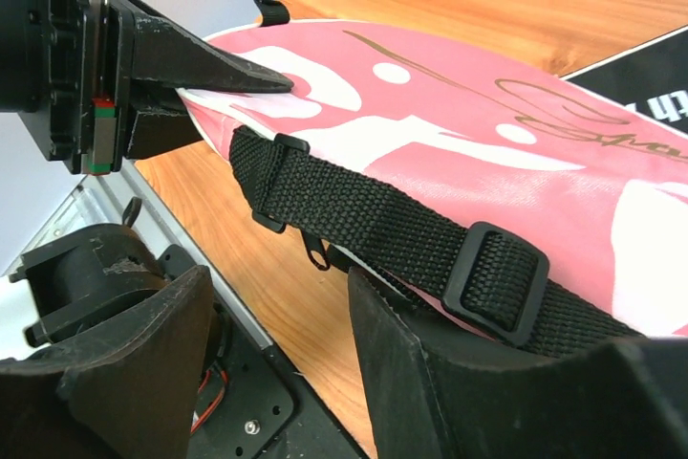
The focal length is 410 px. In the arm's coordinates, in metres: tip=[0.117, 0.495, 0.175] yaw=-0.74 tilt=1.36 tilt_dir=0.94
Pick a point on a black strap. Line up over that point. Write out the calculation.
Black strap: pixel (474, 267)
Where the gripper would land: (392, 346)
Offset right in the picture ≈ 0.069 m
Offset up in the picture ≈ -0.018 m, ignoring height (the point only appears above the landing spot because of the viewpoint)
Picture right, in the arm's axes = (cos(yaw), sin(yaw)) = (cos(-0.74), sin(-0.74)) = (0.738, -0.674)
Picture up, in the arm's axes = (-sin(yaw), cos(yaw)) = (0.674, 0.738)
Move = offset right · picture right + offset up · picture up = 0.069 · (0.738, -0.674) + (-0.018) · (0.674, 0.738) = (0.039, -0.060) m
Target = tip + move = (0.117, 0.495) + (0.039, -0.060) = (0.156, 0.435) m
Length of the move = √(0.039² + (-0.060)²) = 0.072 m
Already lined up (within 0.02 m)? 0.072 ≥ 0.02, so no
